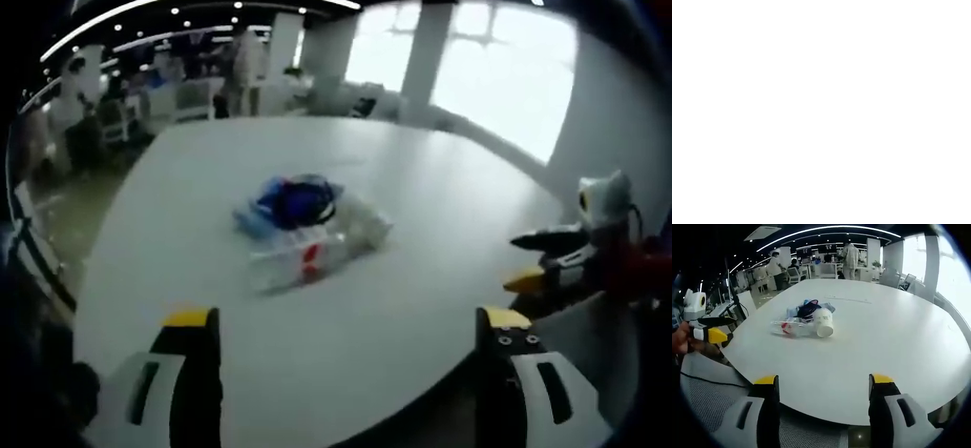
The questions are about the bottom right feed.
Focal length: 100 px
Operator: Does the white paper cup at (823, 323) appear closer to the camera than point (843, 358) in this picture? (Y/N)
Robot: N
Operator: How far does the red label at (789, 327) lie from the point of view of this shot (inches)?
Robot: 12.7 inches or so.
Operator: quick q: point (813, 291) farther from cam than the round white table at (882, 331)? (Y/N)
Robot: Y
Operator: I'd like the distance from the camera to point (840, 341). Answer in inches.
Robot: 12.1 inches from the camera.
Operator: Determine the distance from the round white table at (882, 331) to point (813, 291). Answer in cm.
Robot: Just about 57.7 centimetres.
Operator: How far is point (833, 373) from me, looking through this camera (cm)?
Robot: Maybe 23.2 centimetres.
